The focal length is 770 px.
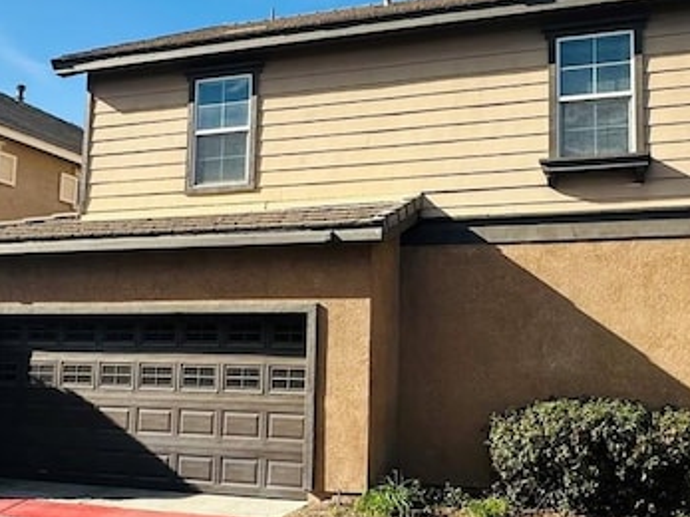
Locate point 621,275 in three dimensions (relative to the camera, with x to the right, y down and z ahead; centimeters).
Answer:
(341, 22, 928)

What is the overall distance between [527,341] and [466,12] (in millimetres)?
4488

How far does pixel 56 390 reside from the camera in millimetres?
11425

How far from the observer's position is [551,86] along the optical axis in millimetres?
9870

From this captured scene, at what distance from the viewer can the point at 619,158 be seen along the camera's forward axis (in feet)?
30.3

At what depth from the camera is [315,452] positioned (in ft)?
30.6

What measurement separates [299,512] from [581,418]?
3343mm

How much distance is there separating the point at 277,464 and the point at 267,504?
18.3 inches

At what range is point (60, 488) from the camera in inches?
431

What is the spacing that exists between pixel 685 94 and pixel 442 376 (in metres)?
4.74

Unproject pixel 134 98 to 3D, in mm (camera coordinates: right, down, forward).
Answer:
(-3333, -2579, 12762)

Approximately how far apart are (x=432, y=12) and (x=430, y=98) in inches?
46.3

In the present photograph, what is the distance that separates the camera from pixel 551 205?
9758 millimetres

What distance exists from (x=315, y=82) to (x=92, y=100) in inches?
158

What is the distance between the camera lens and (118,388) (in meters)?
11.0

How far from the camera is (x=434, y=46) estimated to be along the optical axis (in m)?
10.7

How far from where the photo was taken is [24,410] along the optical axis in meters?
11.6

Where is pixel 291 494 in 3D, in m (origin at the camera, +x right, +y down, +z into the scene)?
(-0.61, 2.81, 9.66)

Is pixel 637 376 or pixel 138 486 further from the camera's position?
pixel 138 486
